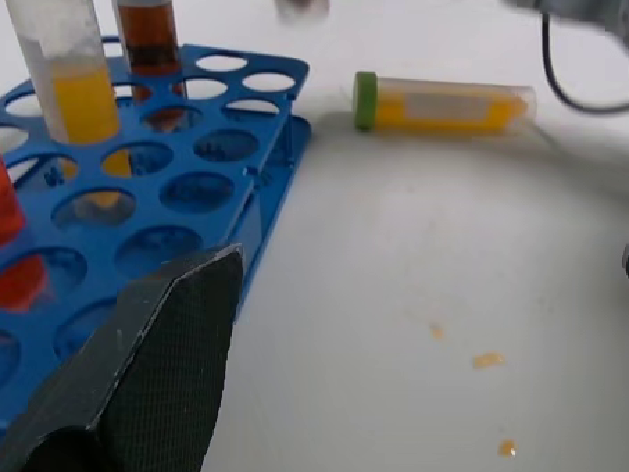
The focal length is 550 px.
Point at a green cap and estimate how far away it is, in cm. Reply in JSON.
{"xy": [365, 102], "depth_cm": 33.7}
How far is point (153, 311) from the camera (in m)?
0.069
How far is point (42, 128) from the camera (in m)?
0.239
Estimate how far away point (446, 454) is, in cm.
18.1
